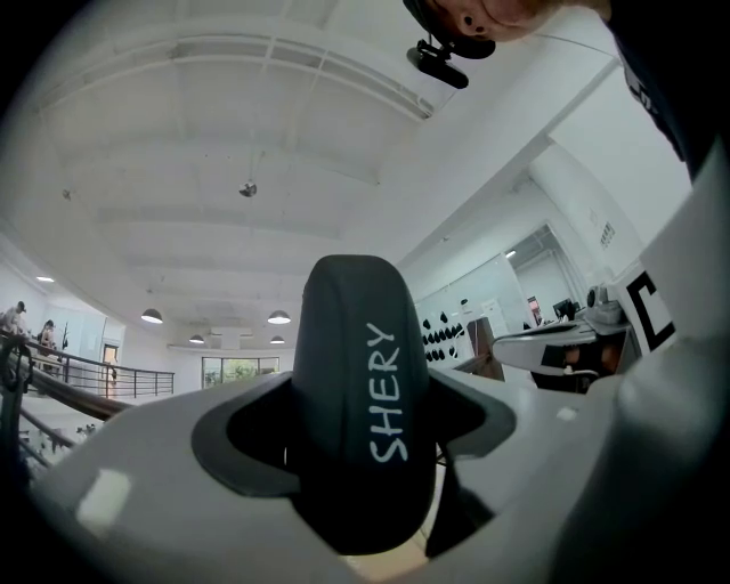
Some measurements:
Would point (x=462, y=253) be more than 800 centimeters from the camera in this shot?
no
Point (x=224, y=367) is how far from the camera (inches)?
195 inches
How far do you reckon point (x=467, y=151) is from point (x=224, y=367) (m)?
8.22 meters
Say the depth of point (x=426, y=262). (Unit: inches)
159 inches
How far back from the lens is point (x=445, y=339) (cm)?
343 centimeters
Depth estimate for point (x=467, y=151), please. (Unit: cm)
115 centimeters
